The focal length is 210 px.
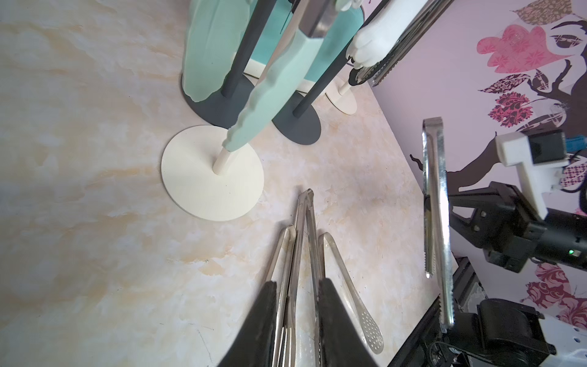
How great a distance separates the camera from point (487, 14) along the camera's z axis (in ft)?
1.907

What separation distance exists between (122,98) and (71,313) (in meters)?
0.218

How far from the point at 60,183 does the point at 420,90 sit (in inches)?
35.38

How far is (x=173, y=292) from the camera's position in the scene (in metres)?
0.212

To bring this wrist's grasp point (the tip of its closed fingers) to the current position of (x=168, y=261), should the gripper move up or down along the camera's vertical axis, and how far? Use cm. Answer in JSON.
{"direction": "down", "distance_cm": 3.6}

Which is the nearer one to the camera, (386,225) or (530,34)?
(386,225)

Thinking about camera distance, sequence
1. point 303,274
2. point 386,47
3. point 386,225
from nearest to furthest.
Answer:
1. point 386,47
2. point 303,274
3. point 386,225

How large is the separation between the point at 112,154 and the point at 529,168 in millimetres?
461

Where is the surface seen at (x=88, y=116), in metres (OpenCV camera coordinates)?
(-0.233, -0.063, 0.229)

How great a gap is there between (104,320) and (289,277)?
0.194 meters

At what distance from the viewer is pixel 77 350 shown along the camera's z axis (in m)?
0.164

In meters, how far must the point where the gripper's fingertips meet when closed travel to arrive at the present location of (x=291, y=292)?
0.209

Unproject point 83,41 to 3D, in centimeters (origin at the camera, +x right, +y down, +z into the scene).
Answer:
(-26.8, -15.8, 25.5)

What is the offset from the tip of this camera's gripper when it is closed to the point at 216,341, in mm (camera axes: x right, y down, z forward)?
(-85, 115, 122)

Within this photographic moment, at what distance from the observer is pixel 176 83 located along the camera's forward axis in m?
0.308

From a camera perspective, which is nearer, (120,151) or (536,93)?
(120,151)

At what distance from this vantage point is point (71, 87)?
9.05 inches

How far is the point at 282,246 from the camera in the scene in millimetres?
303

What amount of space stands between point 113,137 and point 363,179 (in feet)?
1.519

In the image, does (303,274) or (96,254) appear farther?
(303,274)

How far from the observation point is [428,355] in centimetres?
37.4

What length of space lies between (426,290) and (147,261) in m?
0.551

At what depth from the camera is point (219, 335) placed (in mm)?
221

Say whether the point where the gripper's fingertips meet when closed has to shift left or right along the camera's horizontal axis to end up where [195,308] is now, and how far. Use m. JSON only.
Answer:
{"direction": "left", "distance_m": 0.107}

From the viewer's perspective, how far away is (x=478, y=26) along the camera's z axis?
59.7 cm

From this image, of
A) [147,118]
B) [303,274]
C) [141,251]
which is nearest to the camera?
[141,251]

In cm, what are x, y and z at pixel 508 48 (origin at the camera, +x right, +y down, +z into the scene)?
(58.4, -32.6, 55.7)
